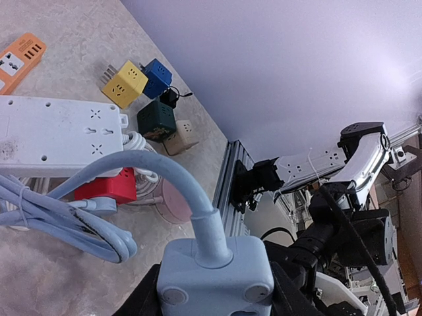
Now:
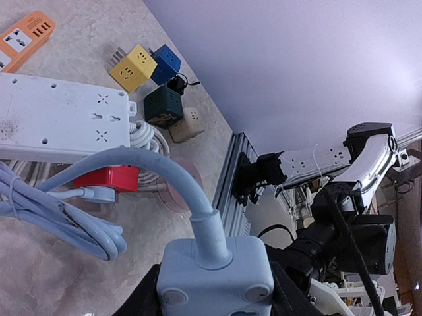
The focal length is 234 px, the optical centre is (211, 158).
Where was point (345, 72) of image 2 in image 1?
[336, 74]
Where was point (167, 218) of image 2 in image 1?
[165, 230]
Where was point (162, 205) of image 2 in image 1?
[160, 218]
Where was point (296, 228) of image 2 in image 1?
[296, 230]
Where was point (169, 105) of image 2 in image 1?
[161, 119]
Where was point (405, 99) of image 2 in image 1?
[397, 97]
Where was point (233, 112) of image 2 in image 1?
[227, 120]
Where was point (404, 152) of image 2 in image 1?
[400, 149]
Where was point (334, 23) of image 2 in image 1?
[322, 26]
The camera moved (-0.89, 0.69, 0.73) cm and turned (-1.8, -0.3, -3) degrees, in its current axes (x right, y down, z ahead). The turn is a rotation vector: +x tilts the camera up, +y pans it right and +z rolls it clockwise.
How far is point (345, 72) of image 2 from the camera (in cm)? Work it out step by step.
Match in image 1: (336, 74)
Lens distortion: too large to triangulate
Depth ≈ 63.6 cm
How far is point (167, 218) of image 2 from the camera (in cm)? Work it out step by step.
Match in image 1: (165, 230)
Lens distortion: small
With the camera's turn undone = (165, 230) rotated by (1.8, 0.3, 3) degrees = (163, 220)
Shift in x = 163 - 167 = -4 px, too small to triangulate
Depth ≈ 39.1 cm
